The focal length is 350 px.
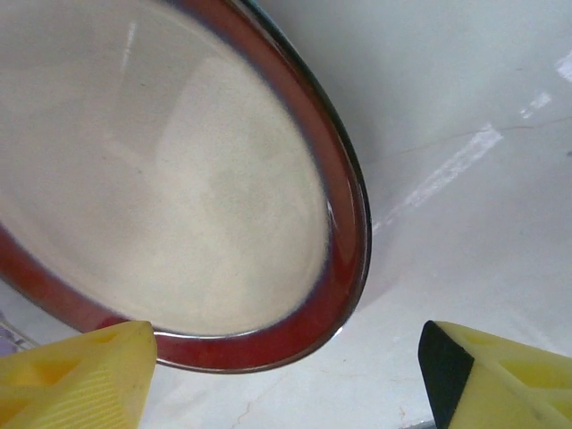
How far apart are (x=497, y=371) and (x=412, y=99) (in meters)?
0.09

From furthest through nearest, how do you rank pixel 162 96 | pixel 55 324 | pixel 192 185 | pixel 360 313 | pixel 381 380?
1. pixel 55 324
2. pixel 381 380
3. pixel 360 313
4. pixel 192 185
5. pixel 162 96

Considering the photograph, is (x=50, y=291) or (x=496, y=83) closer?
(x=496, y=83)

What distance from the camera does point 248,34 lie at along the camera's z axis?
0.11 m

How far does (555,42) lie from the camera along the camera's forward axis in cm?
10.1

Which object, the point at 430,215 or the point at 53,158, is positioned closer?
the point at 430,215

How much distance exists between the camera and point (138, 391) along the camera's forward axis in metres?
0.09

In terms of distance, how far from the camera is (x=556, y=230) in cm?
13.5

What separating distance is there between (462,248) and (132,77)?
15.3 cm

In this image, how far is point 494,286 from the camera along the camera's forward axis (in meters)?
0.16

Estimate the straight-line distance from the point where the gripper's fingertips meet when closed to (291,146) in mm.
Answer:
73

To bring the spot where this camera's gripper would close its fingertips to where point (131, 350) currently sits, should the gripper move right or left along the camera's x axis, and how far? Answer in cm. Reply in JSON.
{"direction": "left", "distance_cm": 3.7}

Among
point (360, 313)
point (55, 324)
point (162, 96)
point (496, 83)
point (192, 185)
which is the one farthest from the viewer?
point (55, 324)

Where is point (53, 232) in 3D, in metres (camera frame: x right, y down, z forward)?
(-0.130, 0.010, 0.195)

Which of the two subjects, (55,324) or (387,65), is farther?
(55,324)

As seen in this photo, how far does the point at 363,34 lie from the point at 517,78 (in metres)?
0.05

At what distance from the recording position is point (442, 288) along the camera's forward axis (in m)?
0.17

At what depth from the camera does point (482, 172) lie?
128 mm

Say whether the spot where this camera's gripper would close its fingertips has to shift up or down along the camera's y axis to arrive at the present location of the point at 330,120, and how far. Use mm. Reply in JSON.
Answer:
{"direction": "up", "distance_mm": 64}

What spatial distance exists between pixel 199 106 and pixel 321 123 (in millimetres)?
53

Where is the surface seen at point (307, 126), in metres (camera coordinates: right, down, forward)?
(0.008, -0.030, 0.120)

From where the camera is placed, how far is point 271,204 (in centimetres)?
15.6

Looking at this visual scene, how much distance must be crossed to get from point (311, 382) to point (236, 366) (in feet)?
0.26

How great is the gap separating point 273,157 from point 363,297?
0.288 ft

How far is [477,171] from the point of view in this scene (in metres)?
0.13

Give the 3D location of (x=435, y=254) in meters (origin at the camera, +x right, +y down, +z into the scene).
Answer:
(0.067, 0.018, 0.154)

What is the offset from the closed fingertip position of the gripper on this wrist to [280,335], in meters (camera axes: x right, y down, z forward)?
(-0.003, 0.027, 0.081)
